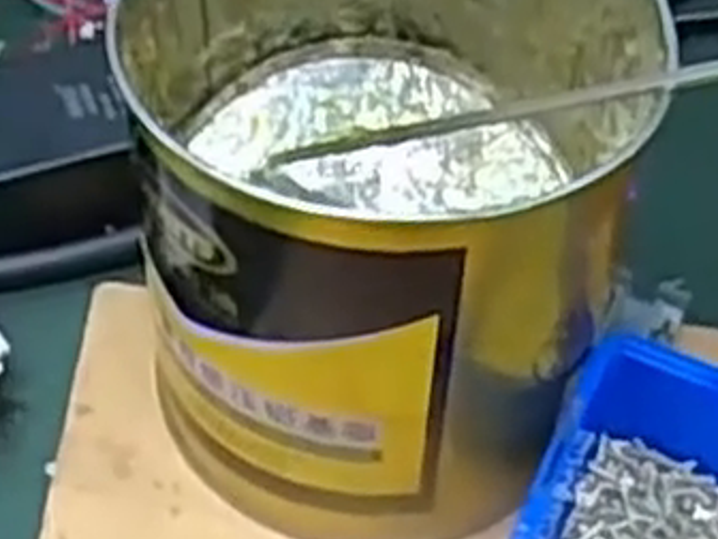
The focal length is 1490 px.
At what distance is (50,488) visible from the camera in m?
0.389

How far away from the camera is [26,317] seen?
425mm

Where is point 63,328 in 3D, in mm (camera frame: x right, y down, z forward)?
(-84, 17, 423)

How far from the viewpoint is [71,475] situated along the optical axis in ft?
1.284

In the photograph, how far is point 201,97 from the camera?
388 mm

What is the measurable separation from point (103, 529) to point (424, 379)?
0.346 ft

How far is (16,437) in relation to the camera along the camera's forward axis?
1.314 feet

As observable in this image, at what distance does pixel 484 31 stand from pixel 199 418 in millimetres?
126

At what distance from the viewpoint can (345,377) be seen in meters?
0.335

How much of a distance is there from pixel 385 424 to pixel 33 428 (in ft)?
0.370

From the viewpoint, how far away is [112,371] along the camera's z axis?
41.1 cm

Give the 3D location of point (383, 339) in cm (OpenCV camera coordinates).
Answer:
(0.5, 1.5, 32.6)

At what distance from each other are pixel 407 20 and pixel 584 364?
10.6cm

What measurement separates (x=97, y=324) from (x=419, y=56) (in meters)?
0.117

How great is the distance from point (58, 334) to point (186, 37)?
10.0 cm

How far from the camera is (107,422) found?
401 millimetres

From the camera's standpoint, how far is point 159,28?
0.358m

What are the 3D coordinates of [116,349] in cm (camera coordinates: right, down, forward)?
(-6.8, 2.2, 41.7)
